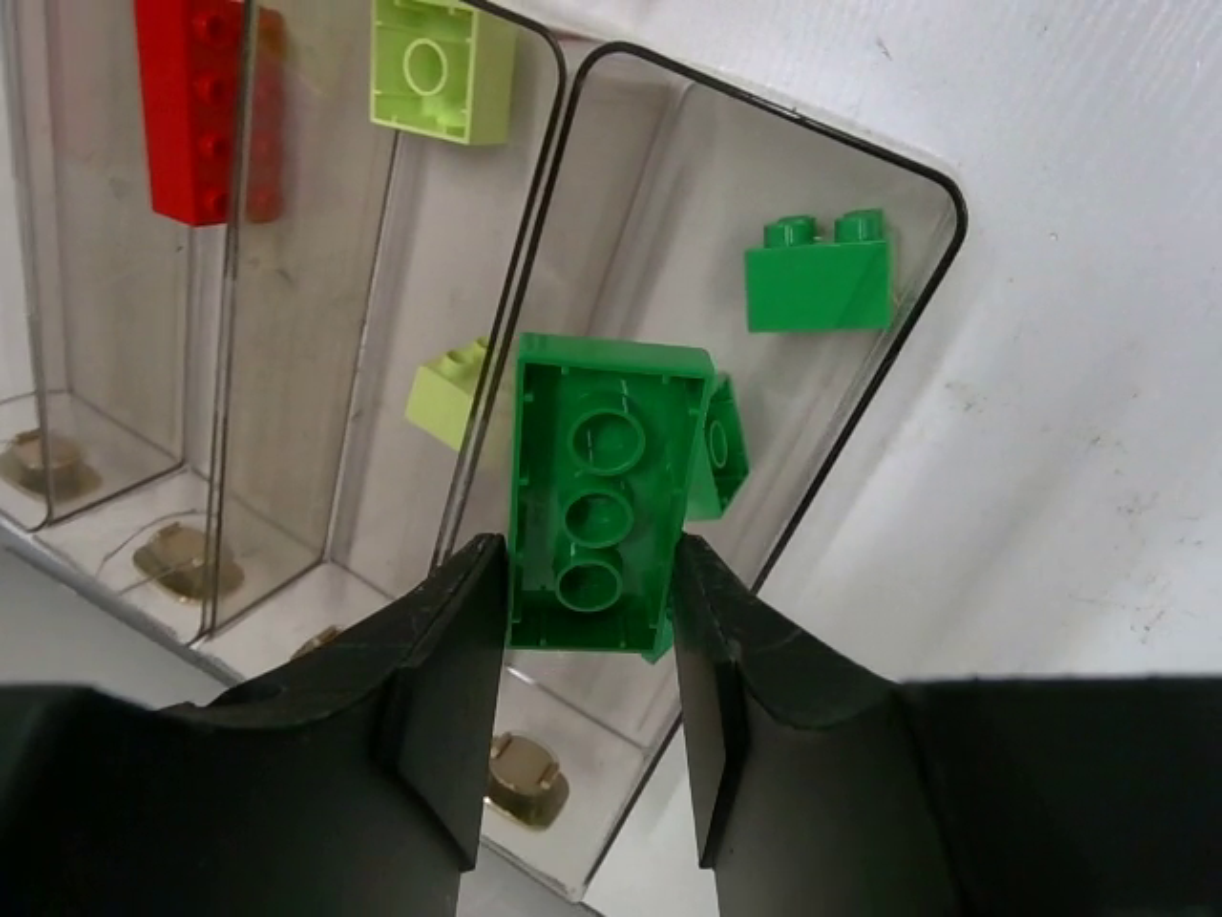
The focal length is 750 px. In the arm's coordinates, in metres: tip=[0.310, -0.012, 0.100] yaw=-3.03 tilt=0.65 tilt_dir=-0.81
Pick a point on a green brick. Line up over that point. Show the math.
Green brick: at (602, 488)
Spot straight below the gripper: (587, 550)
Offset right in the picture ≈ 0.011 m
Offset up in the picture ≈ 0.021 m
Picture right, in the arm's axes = (cos(yaw), sin(yaw)) = (cos(-3.03), sin(-3.03)) = (-0.994, -0.111)
Picture up, in the arm's axes = (-sin(yaw), cos(yaw)) = (0.111, -0.994)
Move = offset right × picture right + offset up × picture up = 0.011 × (-0.994, -0.111) + 0.021 × (0.111, -0.994) = (-0.009, -0.022) m
Target = tip + move = (0.310, -0.012) + (-0.009, -0.022) = (0.301, -0.034) m
Length of the move = √((-0.009)² + (-0.022)²) = 0.024 m
Lined up before the move (within 0.02 m)? 0.024 ≥ 0.02, so no
